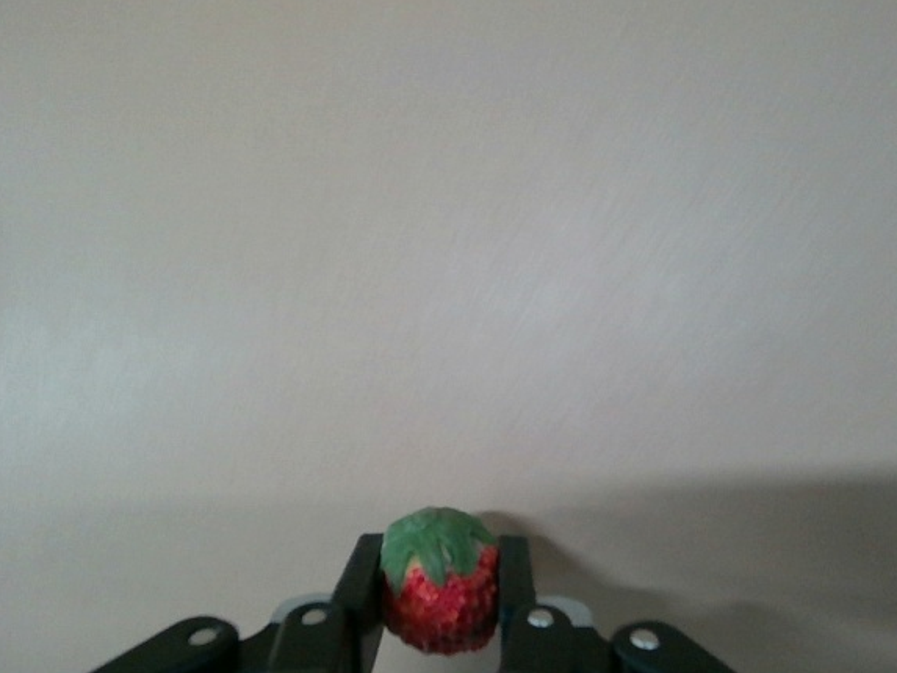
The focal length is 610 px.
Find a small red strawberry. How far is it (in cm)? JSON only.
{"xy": [437, 600], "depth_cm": 13.3}
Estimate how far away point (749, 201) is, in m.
0.15
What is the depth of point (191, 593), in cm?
21.3
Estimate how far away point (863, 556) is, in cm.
13.8
